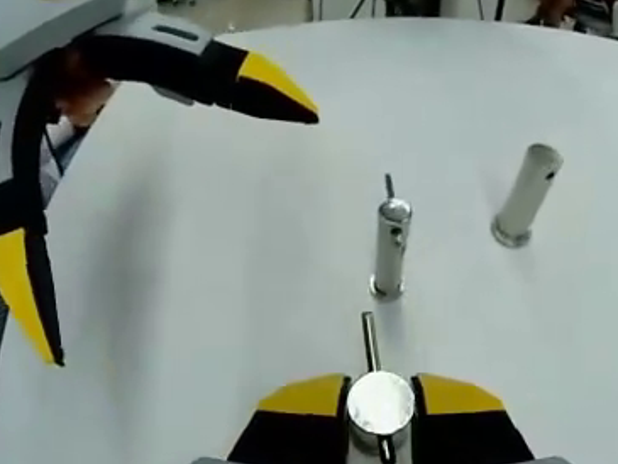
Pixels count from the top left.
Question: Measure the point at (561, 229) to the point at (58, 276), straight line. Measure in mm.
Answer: Around 355 mm, point to point.

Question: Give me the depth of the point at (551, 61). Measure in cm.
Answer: Approximately 33.3 cm.

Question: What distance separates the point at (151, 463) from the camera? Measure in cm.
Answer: I'd estimate 14.1 cm.

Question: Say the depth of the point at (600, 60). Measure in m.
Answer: Around 0.343 m.

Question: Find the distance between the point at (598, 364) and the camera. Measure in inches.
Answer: Roughly 5.4 in.

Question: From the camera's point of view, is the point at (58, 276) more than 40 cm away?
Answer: No

